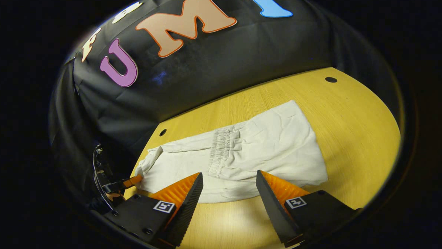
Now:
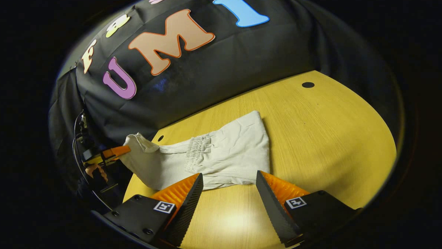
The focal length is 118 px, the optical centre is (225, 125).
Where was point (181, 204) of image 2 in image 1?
on the gripper
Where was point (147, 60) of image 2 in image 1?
[156, 41]
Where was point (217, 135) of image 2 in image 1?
[248, 128]
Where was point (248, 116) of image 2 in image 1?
[286, 105]
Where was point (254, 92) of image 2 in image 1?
[275, 83]
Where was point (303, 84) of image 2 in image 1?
[326, 79]
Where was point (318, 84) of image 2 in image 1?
[340, 80]
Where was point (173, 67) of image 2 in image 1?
[186, 49]
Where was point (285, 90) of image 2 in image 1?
[309, 82]
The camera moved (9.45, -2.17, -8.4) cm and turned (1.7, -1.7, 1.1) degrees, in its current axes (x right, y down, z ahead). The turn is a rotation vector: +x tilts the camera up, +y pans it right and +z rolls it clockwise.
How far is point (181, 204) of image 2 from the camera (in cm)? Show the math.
Same point in image 1: it moves with the camera, so can't triangulate
Depth ≈ 7.3 cm
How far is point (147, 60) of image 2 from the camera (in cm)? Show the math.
Same point in image 1: (156, 41)
Lens distortion: too large to triangulate
Depth ≈ 40.1 cm
